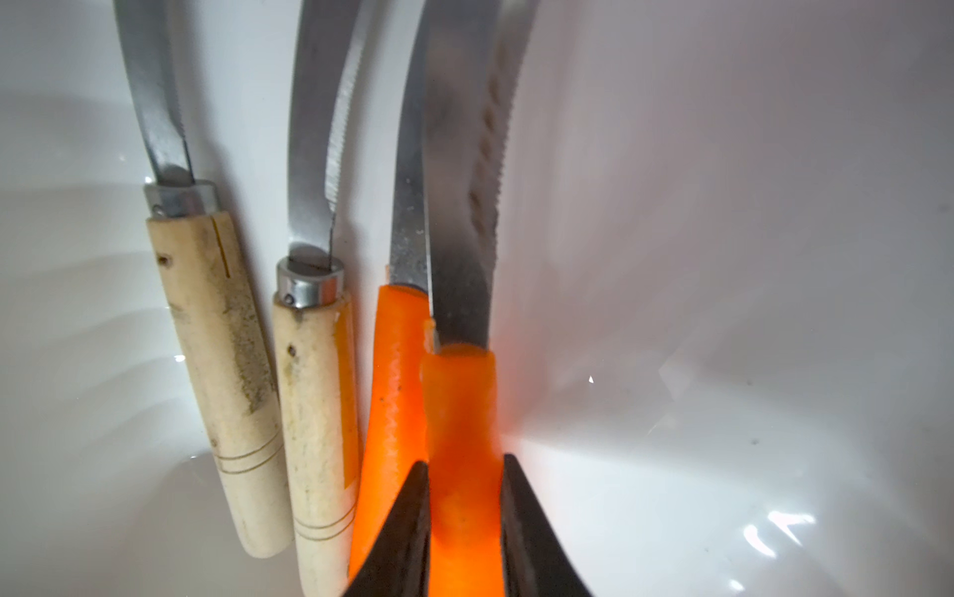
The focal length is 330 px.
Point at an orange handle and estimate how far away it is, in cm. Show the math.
Pixel: (458, 374)
Endpoints: (429, 472), (501, 470)
Size in the image = sqrt((501 - 429)**2 + (472 - 470)**2) = 72 px
Physical size ~ 1.8 cm
Distance = focal length * physical size / size in the image = 330 * 1.8 / 72 = 8.2 cm
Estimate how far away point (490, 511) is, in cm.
8.3
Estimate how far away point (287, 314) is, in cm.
9.0
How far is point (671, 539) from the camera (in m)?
0.102
